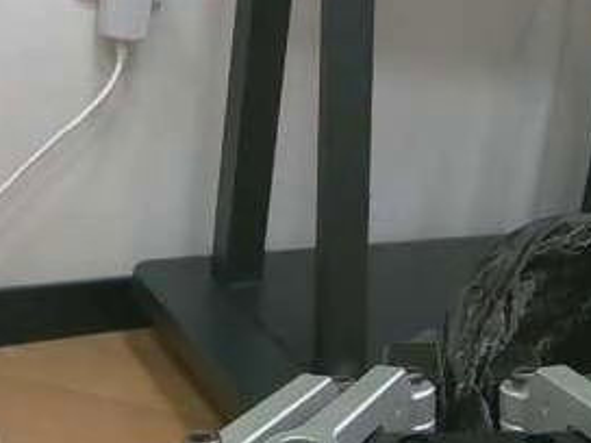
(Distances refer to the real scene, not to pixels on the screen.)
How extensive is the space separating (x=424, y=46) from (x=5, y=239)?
20.33 inches

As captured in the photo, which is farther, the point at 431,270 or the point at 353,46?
the point at 431,270

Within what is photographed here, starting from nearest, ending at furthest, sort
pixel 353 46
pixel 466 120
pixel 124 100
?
1. pixel 353 46
2. pixel 124 100
3. pixel 466 120

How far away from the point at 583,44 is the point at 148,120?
0.633m

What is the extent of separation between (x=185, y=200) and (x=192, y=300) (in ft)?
0.505

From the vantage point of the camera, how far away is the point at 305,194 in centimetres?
100.8

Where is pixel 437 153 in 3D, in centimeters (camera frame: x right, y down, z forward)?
(18.4, -8.8, 109.0)

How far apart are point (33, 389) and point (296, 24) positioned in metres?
0.448

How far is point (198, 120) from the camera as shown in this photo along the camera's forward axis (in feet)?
3.004

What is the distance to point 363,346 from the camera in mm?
691

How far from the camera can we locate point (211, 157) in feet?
3.076

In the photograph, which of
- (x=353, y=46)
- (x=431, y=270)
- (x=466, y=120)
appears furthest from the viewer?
(x=466, y=120)

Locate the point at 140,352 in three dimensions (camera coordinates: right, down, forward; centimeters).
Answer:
(-15.3, 13.1, 90.2)

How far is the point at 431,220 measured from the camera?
1119 mm

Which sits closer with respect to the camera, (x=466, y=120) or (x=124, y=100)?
(x=124, y=100)

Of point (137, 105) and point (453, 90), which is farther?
point (453, 90)

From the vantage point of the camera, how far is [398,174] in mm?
1070

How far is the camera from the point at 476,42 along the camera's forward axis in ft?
3.504

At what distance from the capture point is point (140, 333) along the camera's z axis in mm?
943

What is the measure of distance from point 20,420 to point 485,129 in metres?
0.662

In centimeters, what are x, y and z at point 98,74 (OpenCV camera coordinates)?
(-18.7, -14.2, 85.2)

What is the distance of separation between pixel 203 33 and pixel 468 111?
1.254 ft

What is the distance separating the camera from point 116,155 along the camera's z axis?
88.5 centimetres
